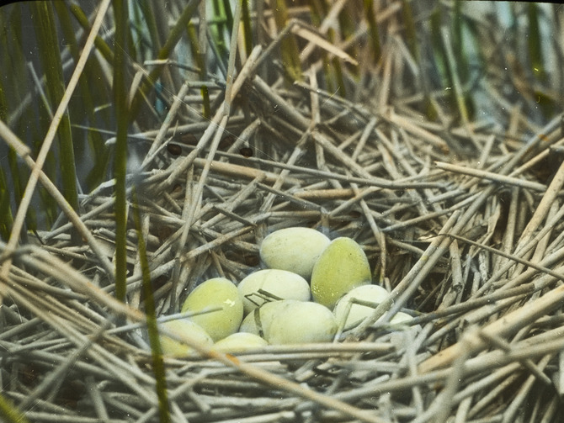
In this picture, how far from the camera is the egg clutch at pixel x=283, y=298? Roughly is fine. 126 centimeters.
